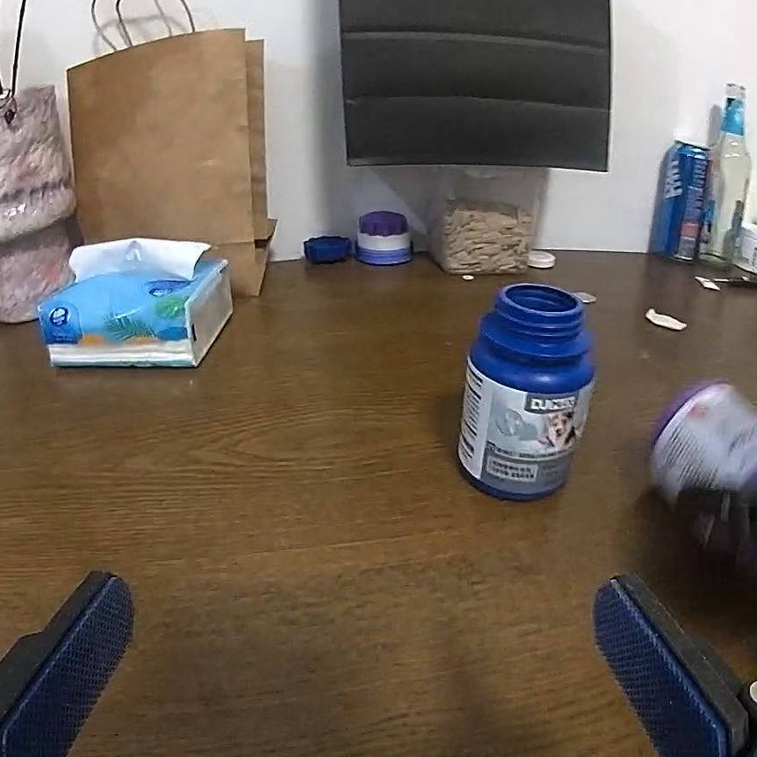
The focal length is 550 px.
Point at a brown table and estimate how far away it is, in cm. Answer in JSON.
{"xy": [277, 564], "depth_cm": 24.2}
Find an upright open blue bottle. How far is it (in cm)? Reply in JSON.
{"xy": [527, 404], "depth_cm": 24.0}
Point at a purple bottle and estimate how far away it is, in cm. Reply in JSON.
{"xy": [721, 448], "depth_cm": 22.6}
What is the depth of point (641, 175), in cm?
60.3
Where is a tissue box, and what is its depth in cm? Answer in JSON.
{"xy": [136, 307], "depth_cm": 36.7}
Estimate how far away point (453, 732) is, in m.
0.17
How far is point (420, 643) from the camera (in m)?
0.21
